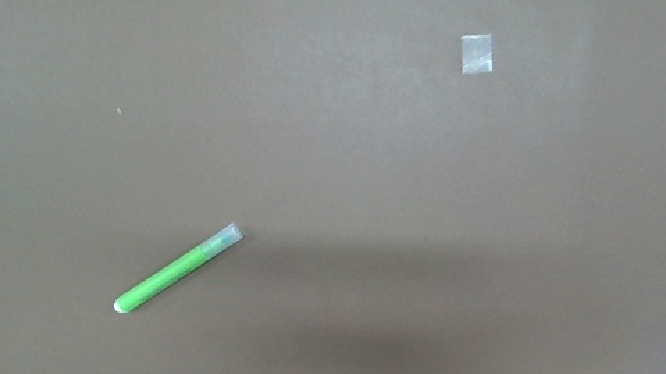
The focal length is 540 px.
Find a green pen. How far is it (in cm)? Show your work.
Pixel: (213, 246)
Opposite edges: (115, 310), (238, 230)
Size in pixels = √((238 − 115)² + (310 − 230)²) = 147 px
Real size ≈ 13.3 cm
Depth = focal length × real size ÷ size in pixels = 540 × 13.3 ÷ 147 = 48.9 cm
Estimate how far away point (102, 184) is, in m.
0.466
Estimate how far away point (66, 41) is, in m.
0.444
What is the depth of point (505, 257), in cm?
47.0
